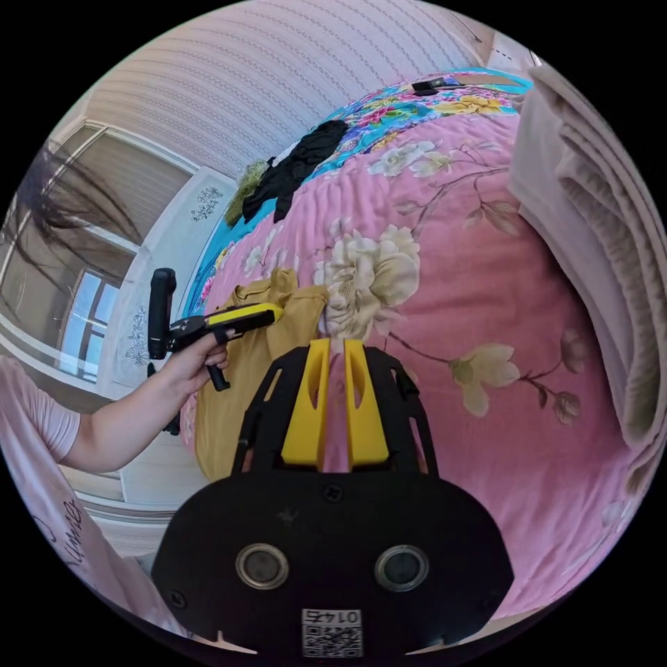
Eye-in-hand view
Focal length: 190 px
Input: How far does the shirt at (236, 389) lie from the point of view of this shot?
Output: About 12.1 inches.
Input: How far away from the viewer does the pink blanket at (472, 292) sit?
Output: About 5.3 inches.
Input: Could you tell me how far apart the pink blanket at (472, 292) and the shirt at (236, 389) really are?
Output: About 14.0 inches.
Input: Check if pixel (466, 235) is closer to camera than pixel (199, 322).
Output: Yes.
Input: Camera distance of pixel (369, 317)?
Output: About 7.7 inches.
